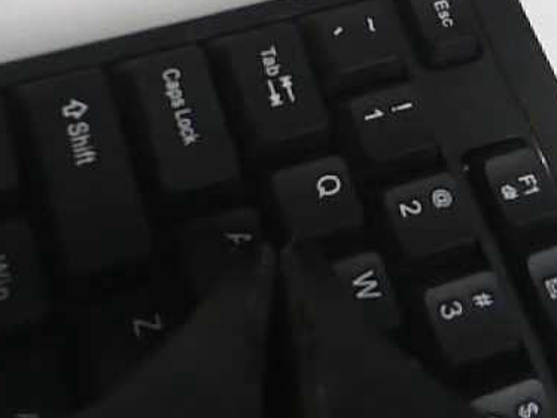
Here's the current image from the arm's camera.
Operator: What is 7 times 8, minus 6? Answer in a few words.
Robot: It is 50
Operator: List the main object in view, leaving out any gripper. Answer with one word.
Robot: Keyboard
Operator: is pixel 26,217 nearer to camera compared to pixel 399,372
(Y/N)
Robot: N
Operator: Say how far pixel 399,372 is from the key at pixel 227,235.
Robot: 0.057 m
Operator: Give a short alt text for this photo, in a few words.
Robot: Close-up of a black keyboard's corner
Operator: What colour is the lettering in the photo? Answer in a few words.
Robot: White
